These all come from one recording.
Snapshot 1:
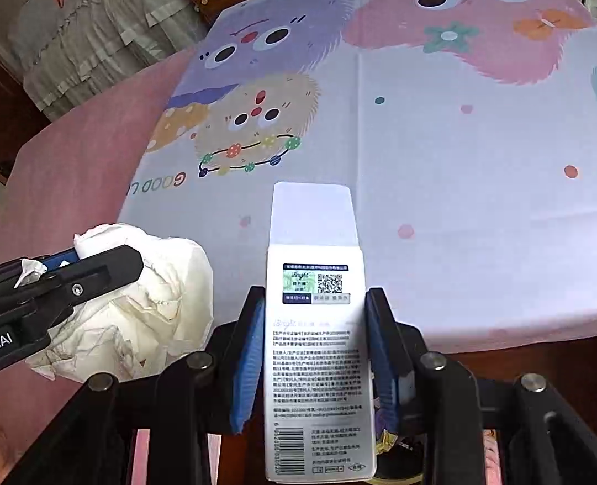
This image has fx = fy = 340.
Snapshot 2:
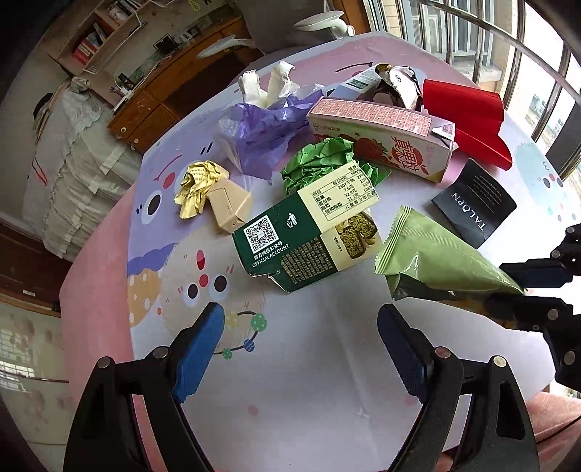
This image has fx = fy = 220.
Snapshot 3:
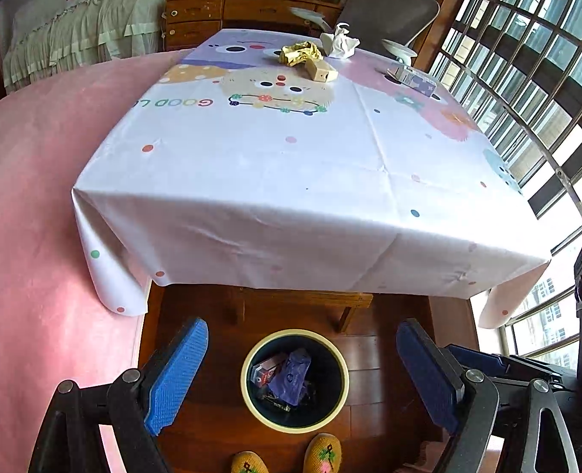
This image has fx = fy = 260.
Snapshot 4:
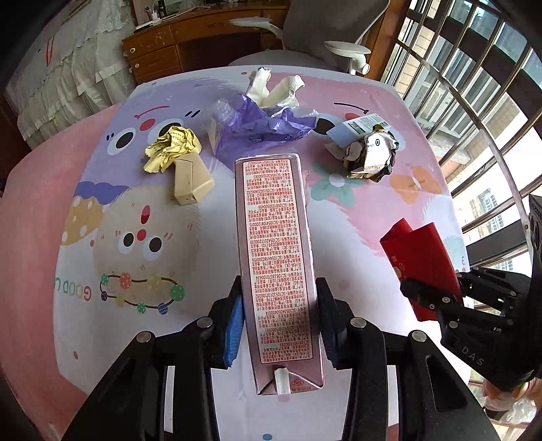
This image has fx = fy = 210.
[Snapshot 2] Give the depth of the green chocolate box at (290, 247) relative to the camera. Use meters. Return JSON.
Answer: {"value_m": 0.126}
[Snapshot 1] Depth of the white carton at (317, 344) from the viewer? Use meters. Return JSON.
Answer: {"value_m": 0.110}
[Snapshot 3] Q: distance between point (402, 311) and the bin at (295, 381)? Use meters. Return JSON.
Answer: {"value_m": 0.520}
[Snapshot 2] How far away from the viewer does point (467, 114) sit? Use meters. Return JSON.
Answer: {"value_m": 0.143}
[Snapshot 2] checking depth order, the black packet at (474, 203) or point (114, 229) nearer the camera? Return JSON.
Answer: {"value": "black packet at (474, 203)"}
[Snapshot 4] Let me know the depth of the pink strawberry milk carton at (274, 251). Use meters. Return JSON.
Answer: {"value_m": 0.112}
